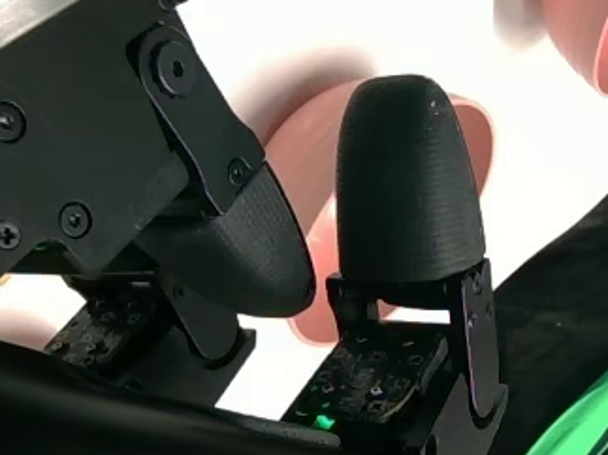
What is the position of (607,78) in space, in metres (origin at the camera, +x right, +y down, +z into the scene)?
(0.164, -0.082, 0.393)

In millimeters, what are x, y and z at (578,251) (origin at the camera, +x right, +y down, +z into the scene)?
(335, 28, 875)

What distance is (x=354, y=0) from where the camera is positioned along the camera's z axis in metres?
0.300

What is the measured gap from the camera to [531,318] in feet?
2.815

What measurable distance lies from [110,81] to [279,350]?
34.3 centimetres

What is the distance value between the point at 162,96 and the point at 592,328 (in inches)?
33.28

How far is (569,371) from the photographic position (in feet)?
2.747

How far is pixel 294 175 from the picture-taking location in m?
0.291

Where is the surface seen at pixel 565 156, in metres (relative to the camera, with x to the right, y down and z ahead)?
(0.202, -0.055, 0.561)

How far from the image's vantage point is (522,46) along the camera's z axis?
417 millimetres

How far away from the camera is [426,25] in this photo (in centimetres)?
34.2

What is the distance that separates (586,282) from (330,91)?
0.667 meters

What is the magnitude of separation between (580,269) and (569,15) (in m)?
0.570

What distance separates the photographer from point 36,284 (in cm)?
27.2

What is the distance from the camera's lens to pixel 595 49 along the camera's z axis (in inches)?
13.78

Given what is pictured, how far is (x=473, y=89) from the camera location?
0.405 metres
